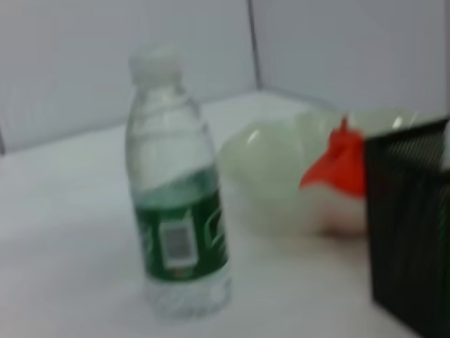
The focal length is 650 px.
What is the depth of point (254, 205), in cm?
53.0
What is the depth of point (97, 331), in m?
0.438
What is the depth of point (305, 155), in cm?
63.6
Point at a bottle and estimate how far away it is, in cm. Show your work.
Location: (169, 148)
Edges: (154, 49), (194, 316)
Apparent span = √((194 − 154)² + (316 − 49)²) = 270 px
Physical span ≈ 17.7 cm
Depth = focal length × physical span / apparent span = 650 × 17.7 / 270 = 42.6 cm
